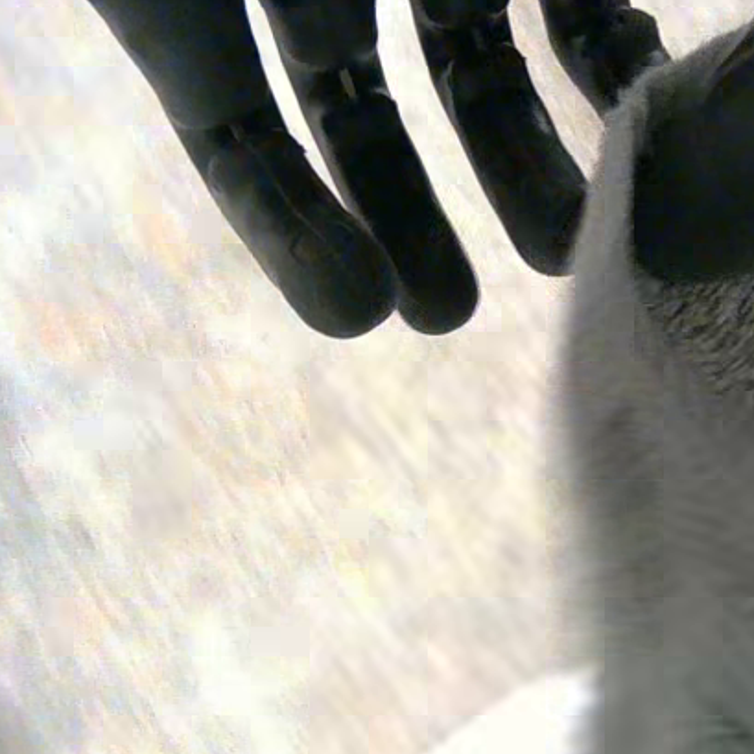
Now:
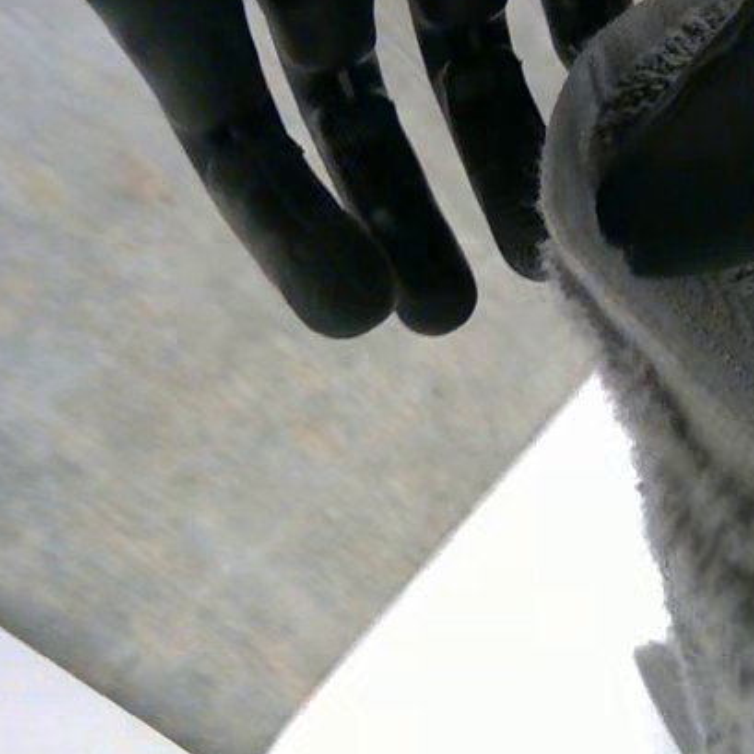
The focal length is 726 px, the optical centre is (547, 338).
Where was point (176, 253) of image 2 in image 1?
[272, 326]
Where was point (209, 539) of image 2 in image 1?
[207, 659]
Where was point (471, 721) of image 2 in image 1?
out of view
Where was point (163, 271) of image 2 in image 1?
[252, 342]
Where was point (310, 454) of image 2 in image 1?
[349, 588]
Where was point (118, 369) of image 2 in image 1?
[171, 438]
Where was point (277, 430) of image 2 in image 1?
[321, 551]
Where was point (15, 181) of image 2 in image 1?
[133, 210]
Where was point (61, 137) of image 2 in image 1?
[195, 176]
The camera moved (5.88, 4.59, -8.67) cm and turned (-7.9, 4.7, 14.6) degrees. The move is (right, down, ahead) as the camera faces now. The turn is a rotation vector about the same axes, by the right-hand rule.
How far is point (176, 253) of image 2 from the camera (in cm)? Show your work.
In image 1: (272, 326)
Lens distortion: small
With the camera's turn undone = (272, 326) rotated by (7.9, -4.7, -14.6) degrees = (194, 305)
Parallax in y = 305 - 253 = 52 px
Pixels from centre = 305 - 338 = -33 px
Depth = (focal length * move down - pixels from centre * move ahead) / parallax = (726 * 4.59 - (-33) * (-8.67)) / 52 = (3332.34 - 286.11) / 52 = 3046.23 / 52 = 58.6 cm
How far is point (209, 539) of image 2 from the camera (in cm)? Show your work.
In image 1: (207, 659)
Lens distortion: small
With the camera's turn undone = (207, 659) rotated by (7.9, -4.7, -14.6) degrees = (233, 635)
Parallax in y = 635 - 539 = 96 px
Pixels from centre = 635 - 338 = 297 px
Depth = (focal length * move down - pixels from centre * move ahead) / parallax = (726 * 4.59 - 297 * (-8.67)) / 96 = (3332.34 - (-2574.99)) / 96 = 5907.33 / 96 = 61.5 cm
